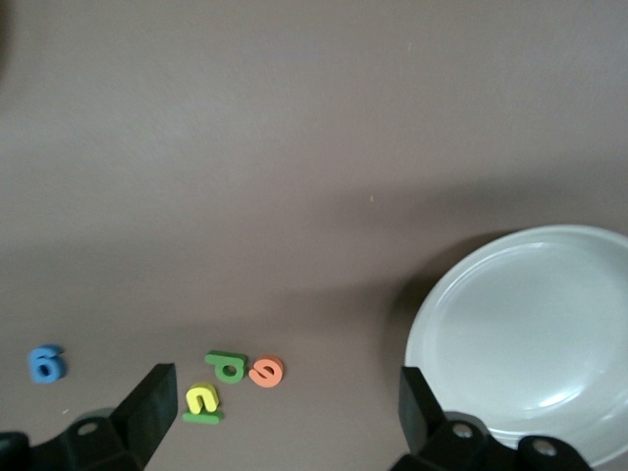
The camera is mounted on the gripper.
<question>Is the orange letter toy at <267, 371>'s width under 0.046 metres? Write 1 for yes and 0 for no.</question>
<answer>1</answer>
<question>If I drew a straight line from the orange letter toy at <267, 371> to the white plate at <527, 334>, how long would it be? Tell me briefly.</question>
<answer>Best guess: 0.207 metres.</answer>
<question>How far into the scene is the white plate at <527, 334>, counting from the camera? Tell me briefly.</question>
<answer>Maybe 0.290 metres.</answer>
